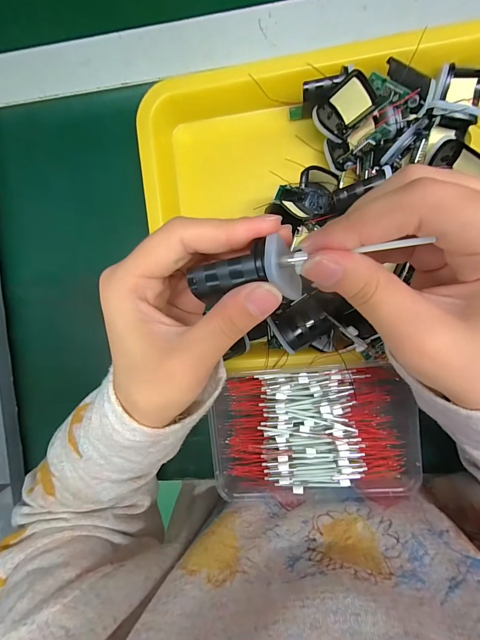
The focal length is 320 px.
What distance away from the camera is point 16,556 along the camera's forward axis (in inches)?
8.64

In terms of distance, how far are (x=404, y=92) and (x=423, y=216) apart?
217mm

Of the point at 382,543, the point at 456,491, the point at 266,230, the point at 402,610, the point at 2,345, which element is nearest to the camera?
the point at 266,230

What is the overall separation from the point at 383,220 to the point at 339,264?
2.0 centimetres

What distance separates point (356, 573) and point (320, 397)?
0.120 m

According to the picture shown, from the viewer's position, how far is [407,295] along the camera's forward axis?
115 millimetres

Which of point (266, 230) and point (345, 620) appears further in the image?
point (345, 620)

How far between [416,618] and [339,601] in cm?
3.8

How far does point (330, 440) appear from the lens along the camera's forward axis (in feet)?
0.876

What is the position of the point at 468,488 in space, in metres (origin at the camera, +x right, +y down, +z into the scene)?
(0.185, 0.136, 0.256)

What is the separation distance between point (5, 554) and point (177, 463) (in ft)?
0.493

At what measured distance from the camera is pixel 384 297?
11.4 centimetres

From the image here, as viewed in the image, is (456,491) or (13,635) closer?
(13,635)

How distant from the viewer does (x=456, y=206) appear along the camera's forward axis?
0.304ft

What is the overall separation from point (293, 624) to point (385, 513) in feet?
0.324

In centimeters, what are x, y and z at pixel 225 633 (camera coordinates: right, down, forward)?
(-0.8, 17.6, 17.7)

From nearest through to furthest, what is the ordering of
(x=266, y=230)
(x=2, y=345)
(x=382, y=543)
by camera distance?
(x=266, y=230) < (x=382, y=543) < (x=2, y=345)

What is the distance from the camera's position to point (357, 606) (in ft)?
0.561

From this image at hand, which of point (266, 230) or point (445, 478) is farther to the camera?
point (445, 478)

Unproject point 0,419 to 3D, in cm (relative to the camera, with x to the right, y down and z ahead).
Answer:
(-23.7, 9.9, 31.3)

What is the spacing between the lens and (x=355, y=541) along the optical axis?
219mm

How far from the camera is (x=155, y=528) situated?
30.9 cm

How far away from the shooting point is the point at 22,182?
332 mm
